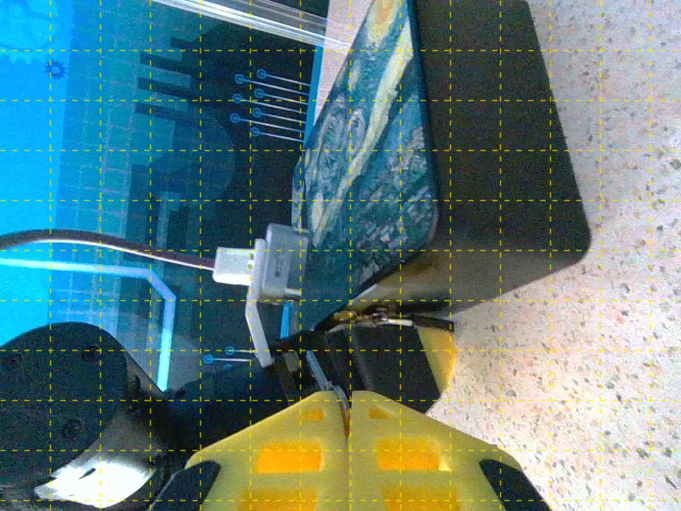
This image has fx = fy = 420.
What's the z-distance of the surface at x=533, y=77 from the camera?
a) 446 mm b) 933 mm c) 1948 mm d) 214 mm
d
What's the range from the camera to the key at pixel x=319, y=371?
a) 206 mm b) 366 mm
a
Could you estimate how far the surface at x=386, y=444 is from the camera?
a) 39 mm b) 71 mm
b
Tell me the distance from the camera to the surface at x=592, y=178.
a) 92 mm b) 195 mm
b
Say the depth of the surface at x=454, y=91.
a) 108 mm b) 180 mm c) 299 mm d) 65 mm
b
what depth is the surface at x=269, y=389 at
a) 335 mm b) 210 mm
b
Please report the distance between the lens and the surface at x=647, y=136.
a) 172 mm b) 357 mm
a
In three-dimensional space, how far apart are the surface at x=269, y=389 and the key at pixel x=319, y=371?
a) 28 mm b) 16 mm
a
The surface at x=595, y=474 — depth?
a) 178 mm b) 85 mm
a
